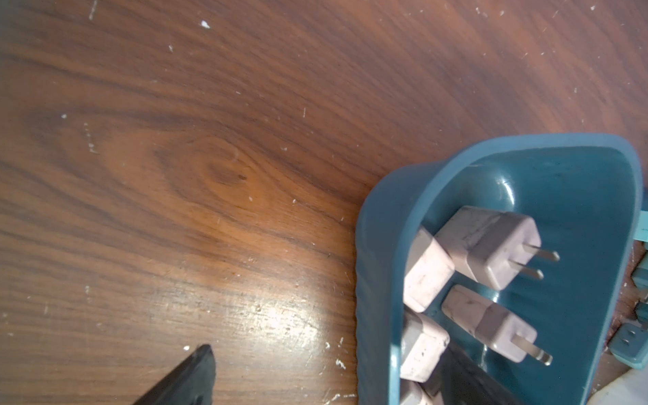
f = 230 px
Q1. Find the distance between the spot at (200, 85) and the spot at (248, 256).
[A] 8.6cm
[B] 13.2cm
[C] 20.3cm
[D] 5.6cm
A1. [A]

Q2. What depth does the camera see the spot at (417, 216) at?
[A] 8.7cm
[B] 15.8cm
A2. [A]

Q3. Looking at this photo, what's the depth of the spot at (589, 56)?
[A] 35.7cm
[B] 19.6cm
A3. [B]

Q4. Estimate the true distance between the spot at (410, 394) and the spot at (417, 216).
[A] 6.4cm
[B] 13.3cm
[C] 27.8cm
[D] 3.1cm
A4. [B]

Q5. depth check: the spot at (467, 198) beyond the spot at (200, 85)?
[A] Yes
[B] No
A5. [A]

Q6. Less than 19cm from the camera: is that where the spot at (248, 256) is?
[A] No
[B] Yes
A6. [B]

